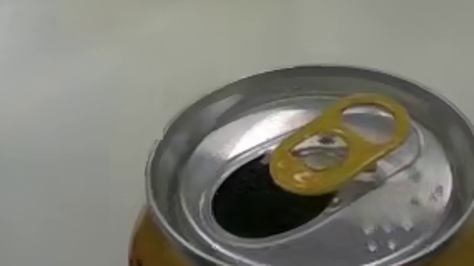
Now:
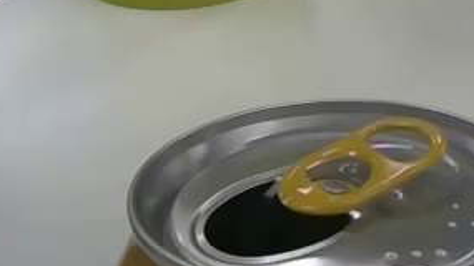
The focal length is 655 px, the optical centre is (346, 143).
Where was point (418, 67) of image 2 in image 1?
[387, 36]
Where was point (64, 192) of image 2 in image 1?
[62, 149]
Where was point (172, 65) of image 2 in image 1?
[157, 36]
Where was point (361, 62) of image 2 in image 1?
[334, 32]
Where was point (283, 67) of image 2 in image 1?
[262, 37]
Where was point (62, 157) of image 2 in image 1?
[58, 119]
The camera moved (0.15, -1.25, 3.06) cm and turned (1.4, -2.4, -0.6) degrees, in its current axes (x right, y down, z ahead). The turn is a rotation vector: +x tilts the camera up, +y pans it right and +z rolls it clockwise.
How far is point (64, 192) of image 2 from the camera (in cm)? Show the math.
In image 1: (62, 149)
Lens distortion: small
Without the rotation = (62, 149) rotated by (-1.4, 2.4, 0.6) degrees = (94, 162)
Shift in x = 94 − 64 = 30 px
Pixels from centre = 94 − 346 = -252 px
Depth = (focal length × move right − pixels from centre × move ahead) / shift = (655 × 0.15 − (-252) × 3.06) / 30 = (98.25 − (-771.12)) / 30 = 869.37 / 30 = 29.0 cm
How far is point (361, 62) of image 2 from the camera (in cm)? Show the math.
In image 1: (334, 32)
Lens distortion: small
Without the rotation = (334, 32) rotated by (-1.4, 2.4, 0.6) degrees = (363, 48)
Shift in y = 48 − 62 = -14 px
Pixels from centre = 48 − 143 = -95 px
Depth = (focal length × move down − pixels from centre × move ahead) / shift = (655 × (-1.25) − (-95) × 3.06) / (-14) = (-818.75 − (-290.7)) / (-14) = -528.05 / (-14) = 37.7 cm
